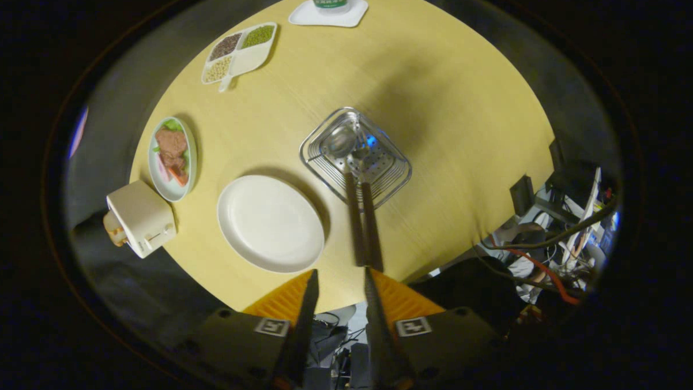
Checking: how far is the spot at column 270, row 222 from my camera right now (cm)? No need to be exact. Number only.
31

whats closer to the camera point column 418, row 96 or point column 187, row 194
point column 418, row 96

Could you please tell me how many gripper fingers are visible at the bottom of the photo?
There are two gripper fingers visible.

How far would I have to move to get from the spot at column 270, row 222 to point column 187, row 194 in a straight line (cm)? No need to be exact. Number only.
21

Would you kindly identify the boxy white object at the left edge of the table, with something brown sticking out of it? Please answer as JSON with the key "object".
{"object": "toaster"}

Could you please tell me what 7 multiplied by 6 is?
It is 42.

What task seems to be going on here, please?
The robot seems to be handling food or kitchen items on a table, perhaps to prepare or serve a meal.

